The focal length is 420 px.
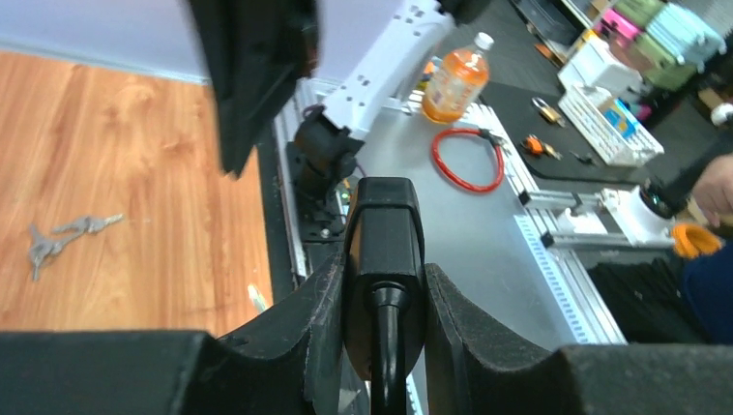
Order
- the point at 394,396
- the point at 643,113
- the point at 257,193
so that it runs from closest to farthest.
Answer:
the point at 394,396 → the point at 257,193 → the point at 643,113

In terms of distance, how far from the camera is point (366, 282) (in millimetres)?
112

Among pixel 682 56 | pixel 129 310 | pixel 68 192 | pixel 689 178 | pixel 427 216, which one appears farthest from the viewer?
pixel 682 56

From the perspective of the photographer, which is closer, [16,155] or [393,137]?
[16,155]

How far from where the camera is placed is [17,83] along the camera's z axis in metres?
0.597

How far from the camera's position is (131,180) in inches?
22.34

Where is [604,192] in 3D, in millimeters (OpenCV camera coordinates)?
(571, -35, 967)

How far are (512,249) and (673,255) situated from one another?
1.903 ft

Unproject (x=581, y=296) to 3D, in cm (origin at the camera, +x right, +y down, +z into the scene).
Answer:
(40.8, 16.9, 76.5)

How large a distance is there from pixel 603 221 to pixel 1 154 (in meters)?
1.098

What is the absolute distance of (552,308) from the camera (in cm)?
71.6

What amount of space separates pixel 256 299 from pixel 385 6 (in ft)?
1.902

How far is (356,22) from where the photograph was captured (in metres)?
0.802

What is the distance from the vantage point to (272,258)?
57.8 cm

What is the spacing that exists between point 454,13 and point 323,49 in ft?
1.296

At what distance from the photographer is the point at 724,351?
0.033 metres

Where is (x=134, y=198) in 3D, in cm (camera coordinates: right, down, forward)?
(-29.8, -1.1, 55.2)

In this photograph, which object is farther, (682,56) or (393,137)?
(682,56)

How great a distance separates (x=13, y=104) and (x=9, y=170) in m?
0.115

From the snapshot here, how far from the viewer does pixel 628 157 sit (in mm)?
1213

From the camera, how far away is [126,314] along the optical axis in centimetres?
46.3

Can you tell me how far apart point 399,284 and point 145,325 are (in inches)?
17.48

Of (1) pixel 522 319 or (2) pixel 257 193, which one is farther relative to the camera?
(1) pixel 522 319
